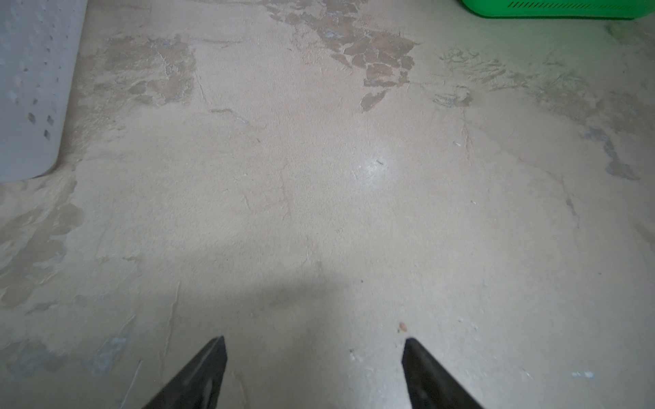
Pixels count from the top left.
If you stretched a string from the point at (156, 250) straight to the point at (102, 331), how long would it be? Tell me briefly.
The distance is about 4.6 cm.

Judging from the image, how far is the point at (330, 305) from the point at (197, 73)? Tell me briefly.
I'd say 20.8 cm.

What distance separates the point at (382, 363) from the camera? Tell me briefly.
13.5 cm, roughly.

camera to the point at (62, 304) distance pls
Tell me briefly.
Approximately 12.9 cm.

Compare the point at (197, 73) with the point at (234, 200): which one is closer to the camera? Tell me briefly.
It's the point at (234, 200).

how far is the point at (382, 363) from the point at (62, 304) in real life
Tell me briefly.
Best guess: 18.5 cm.

